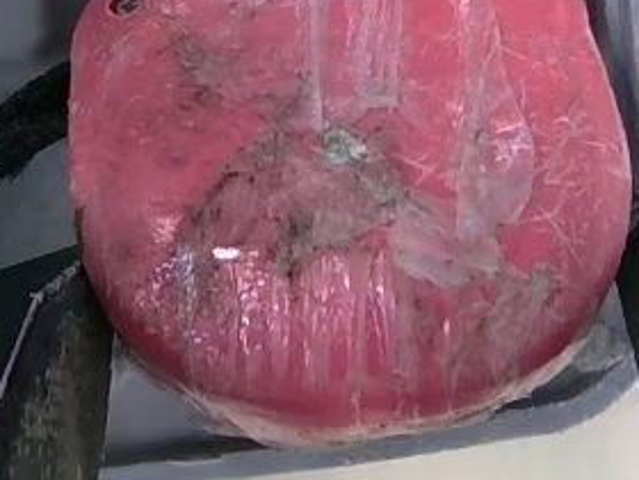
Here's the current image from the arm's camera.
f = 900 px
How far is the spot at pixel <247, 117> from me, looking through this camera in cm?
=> 8.8 cm
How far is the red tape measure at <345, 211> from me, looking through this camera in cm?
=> 8.5 cm
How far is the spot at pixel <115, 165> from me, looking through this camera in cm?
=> 8.8 cm
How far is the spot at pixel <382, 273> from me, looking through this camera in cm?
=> 8.3 cm
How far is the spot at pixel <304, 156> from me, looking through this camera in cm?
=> 8.7 cm
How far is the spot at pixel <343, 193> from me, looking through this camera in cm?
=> 8.5 cm
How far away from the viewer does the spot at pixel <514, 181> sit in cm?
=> 8.8 cm
